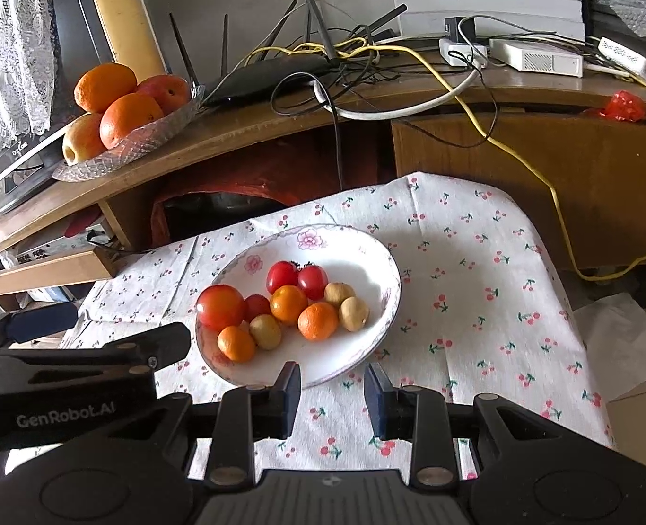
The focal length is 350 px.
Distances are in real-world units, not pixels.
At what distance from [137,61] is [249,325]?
1.709 feet

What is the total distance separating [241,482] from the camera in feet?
0.173

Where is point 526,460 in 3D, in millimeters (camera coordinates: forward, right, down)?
(52, 40, 38)

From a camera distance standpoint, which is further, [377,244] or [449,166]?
[449,166]

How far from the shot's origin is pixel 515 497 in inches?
1.70

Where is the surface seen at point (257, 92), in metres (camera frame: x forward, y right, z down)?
(0.443, -0.091, -0.237)

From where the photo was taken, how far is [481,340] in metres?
0.254

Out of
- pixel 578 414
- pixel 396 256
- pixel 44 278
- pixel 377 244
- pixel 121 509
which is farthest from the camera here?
pixel 44 278

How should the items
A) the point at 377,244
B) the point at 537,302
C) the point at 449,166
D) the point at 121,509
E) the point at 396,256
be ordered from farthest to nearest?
the point at 449,166
the point at 396,256
the point at 377,244
the point at 537,302
the point at 121,509

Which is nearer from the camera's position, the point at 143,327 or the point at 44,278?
the point at 143,327

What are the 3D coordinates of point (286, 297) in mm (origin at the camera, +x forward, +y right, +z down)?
(292, -30, 29)

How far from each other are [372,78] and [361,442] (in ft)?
1.333

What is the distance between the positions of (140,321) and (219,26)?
609 mm

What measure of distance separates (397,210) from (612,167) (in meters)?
0.304

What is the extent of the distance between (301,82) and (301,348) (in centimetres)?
34.7

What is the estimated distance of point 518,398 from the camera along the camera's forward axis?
210mm

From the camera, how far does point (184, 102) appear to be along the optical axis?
423mm

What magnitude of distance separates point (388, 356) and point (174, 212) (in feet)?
1.315

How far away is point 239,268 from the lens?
35.6cm

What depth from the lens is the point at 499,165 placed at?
363 mm

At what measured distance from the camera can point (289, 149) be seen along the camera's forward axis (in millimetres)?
497

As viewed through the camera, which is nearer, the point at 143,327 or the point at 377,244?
the point at 377,244

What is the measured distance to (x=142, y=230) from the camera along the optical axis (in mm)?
511
